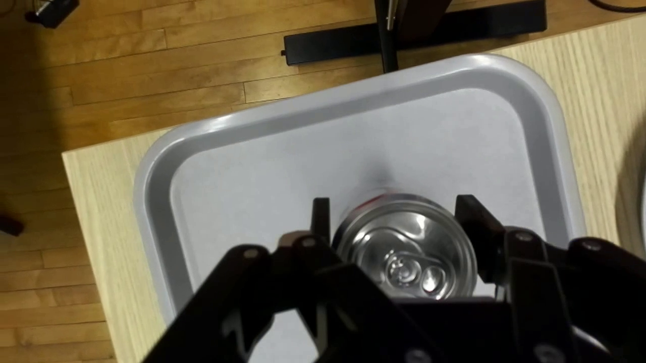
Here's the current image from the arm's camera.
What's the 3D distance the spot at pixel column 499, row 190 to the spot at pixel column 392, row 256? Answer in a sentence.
They're about 151 mm apart.
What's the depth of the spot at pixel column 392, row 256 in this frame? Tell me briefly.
About 145 mm.
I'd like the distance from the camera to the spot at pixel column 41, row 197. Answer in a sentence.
The camera is 1099 mm from the spot at pixel column 41, row 197.
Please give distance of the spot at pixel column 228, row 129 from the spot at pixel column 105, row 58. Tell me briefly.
~1012 mm
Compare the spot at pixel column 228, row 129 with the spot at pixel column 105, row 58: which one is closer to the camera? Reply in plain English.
The spot at pixel column 228, row 129, by the look of it.
